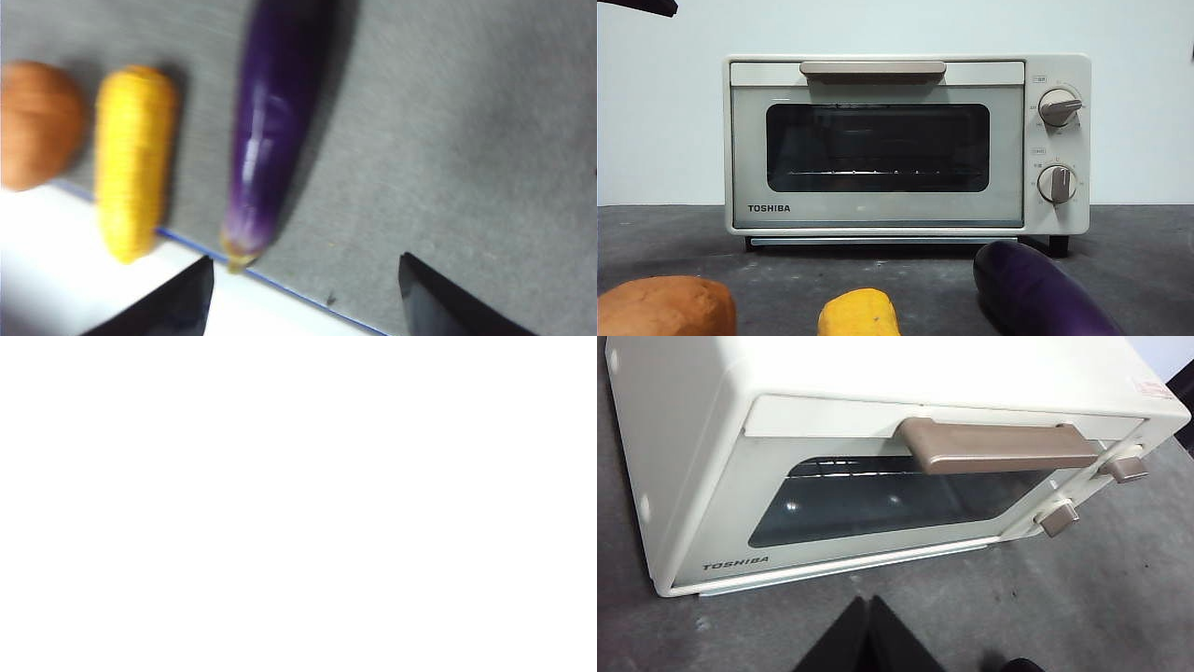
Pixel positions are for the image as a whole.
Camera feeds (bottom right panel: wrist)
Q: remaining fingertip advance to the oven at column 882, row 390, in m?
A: Roughly 0.108 meters
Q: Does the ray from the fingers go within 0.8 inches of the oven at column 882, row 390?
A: No
